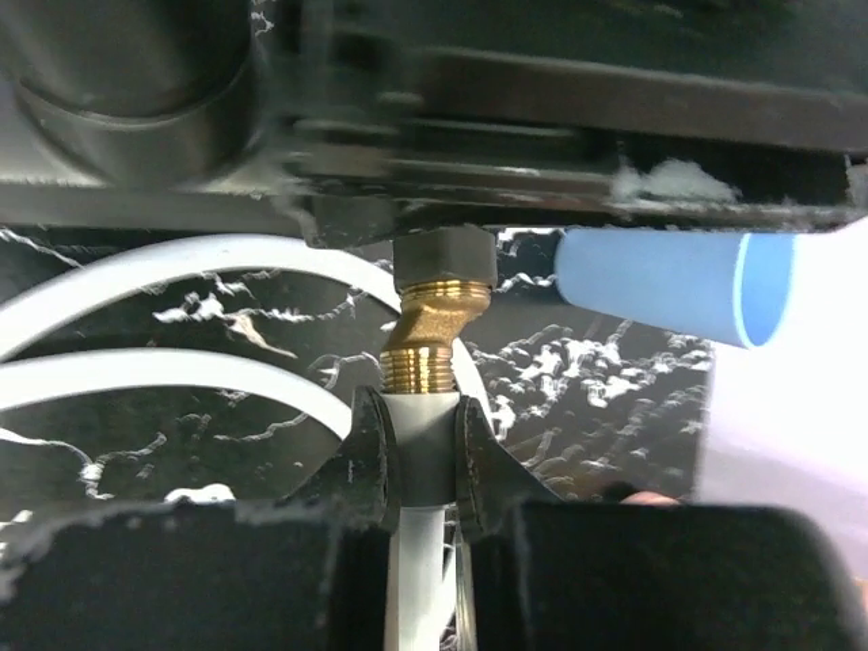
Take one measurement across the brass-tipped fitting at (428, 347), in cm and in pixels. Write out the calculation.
True size ≈ 2.9 cm
Edges: (413, 393), (451, 281)
Apparent size = √((451 − 413)² + (393 − 281)²) = 118 px
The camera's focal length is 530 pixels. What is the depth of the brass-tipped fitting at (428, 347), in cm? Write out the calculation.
Depth = focal length × true size ÷ apparent size = 530 × 2.9 ÷ 118 = 13.0 cm
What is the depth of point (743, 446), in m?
0.545
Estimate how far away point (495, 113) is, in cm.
6.2
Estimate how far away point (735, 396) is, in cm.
54.8
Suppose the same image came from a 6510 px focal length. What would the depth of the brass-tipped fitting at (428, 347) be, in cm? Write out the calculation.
Depth = focal length × true size ÷ apparent size = 6510 × 2.9 ÷ 118 = 160.0 cm
